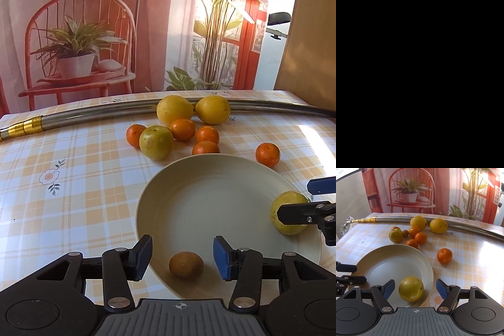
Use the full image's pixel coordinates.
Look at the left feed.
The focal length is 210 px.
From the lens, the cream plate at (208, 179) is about 26.2 centimetres away.
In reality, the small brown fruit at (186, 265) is 3.0 centimetres wide.
